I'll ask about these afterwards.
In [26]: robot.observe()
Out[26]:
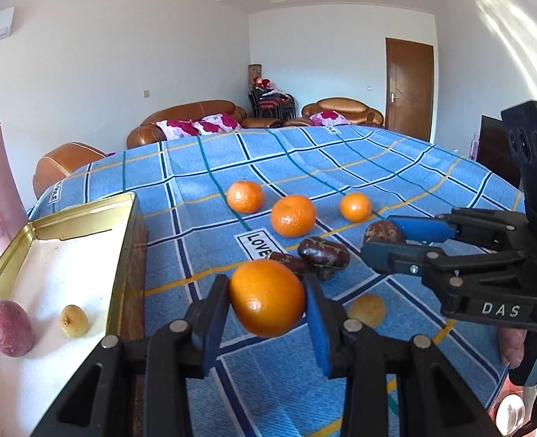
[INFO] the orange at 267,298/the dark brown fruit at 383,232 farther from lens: The dark brown fruit.
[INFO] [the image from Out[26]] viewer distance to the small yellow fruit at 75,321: 12.0 centimetres.
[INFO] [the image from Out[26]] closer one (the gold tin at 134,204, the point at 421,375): The point at 421,375.
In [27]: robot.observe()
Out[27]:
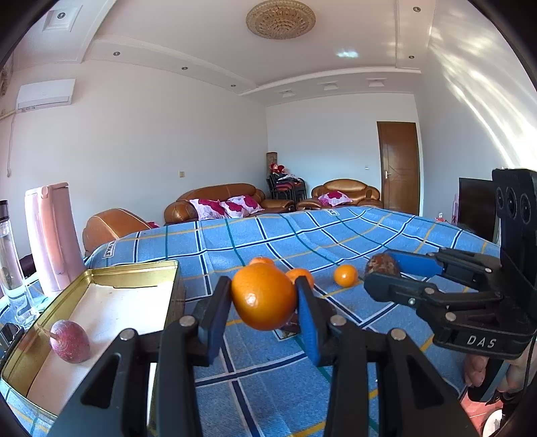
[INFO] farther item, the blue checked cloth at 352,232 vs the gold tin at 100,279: The blue checked cloth.
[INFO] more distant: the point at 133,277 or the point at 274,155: The point at 274,155.
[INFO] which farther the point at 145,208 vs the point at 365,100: The point at 365,100.
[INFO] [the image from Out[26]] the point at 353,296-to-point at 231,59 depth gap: 325.6 centimetres.
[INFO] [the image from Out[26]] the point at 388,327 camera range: 14.3 centimetres.
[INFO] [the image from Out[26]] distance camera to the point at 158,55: 223.7 centimetres.
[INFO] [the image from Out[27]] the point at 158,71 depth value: 207.0 centimetres.
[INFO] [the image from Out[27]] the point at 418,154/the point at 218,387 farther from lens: The point at 418,154.
